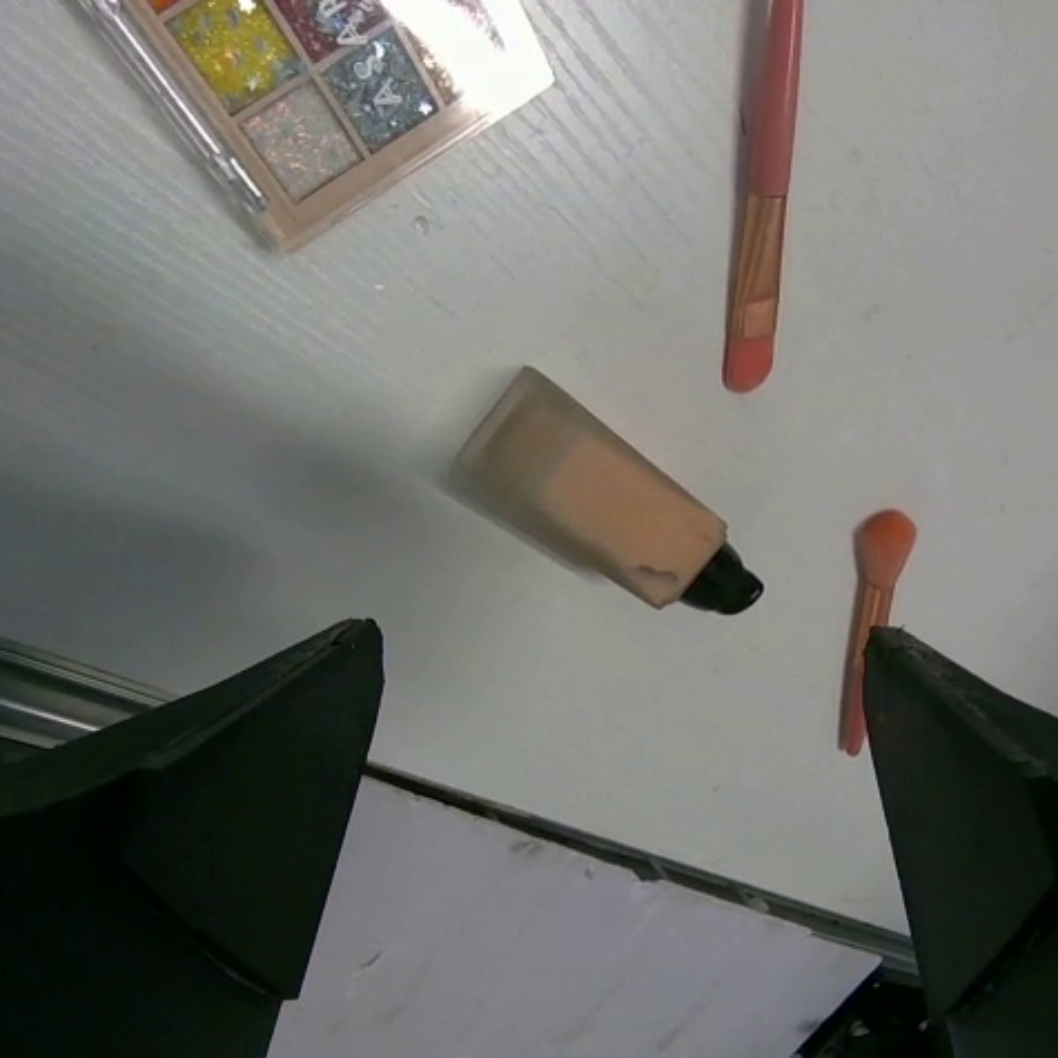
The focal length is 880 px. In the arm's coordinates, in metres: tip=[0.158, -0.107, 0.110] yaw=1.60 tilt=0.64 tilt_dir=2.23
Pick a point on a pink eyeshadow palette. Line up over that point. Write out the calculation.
Pink eyeshadow palette: at (312, 101)
Spot straight below the gripper: (428, 440)
Error right in the image ~ -0.016 m
Error up in the image ~ 0.078 m
Image right, in the arm's axes = (cos(yaw), sin(yaw)) = (cos(1.60), sin(1.60)) = (-0.029, 1.000)
Image up, in the arm's axes = (-sin(yaw), cos(yaw)) = (-1.000, -0.029)
Move = error right * image right + error up * image up = -0.016 * (-0.029, 1.000) + 0.078 * (-1.000, -0.029) = (-0.078, -0.018) m
Target = tip + move = (0.158, -0.107) + (-0.078, -0.018) = (0.080, -0.125) m
Distance to move = sqrt((-0.078)**2 + (-0.018)**2) = 0.080 m
Lined up before moving (within 0.02 m)? 0.080 >= 0.02, so no
